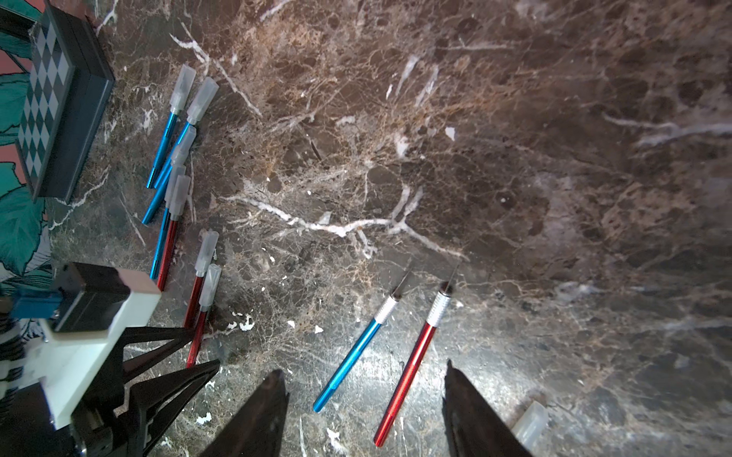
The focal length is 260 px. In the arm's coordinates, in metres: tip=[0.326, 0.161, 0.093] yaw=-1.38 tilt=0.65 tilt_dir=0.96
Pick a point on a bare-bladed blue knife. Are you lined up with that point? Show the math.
Bare-bladed blue knife: pixel (348, 360)
Going straight down, the gripper lands at: (422, 317)
Error right in the picture: about -0.053 m
Error up in the picture: about -0.037 m
Picture right, in the arm's axes = (cos(yaw), sin(yaw)) = (cos(-1.38), sin(-1.38)) = (0.190, -0.982)
Picture up, in the arm's axes = (-sin(yaw), cos(yaw)) = (0.982, 0.190)
Move = error right * picture right + error up * picture up = -0.053 * (0.190, -0.982) + (-0.037) * (0.982, 0.190) = (-0.046, 0.045) m
New position = tip + move = (0.326, 0.161) + (-0.046, 0.045) = (0.280, 0.206) m
Distance to move = sqrt((-0.046)^2 + 0.045^2) = 0.064 m
Lined up (within 0.02 m)? 0.064 >= 0.02, so no
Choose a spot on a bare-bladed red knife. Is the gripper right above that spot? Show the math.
Bare-bladed red knife: pixel (412, 364)
Going straight down, the gripper lands at: (422, 317)
Error right in the picture: about -0.005 m
Error up in the picture: about -0.027 m
Picture right, in the arm's axes = (cos(yaw), sin(yaw)) = (cos(-1.38), sin(-1.38)) = (0.190, -0.982)
Picture up, in the arm's axes = (-sin(yaw), cos(yaw)) = (0.982, 0.190)
Move = error right * picture right + error up * picture up = -0.005 * (0.190, -0.982) + (-0.027) * (0.982, 0.190) = (-0.027, 0.000) m
New position = tip + move = (0.326, 0.161) + (-0.027, 0.000) = (0.299, 0.161) m
Distance to move = sqrt((-0.027)^2 + 0.000^2) = 0.027 m
Lined up (within 0.02 m)? 0.027 >= 0.02, so no
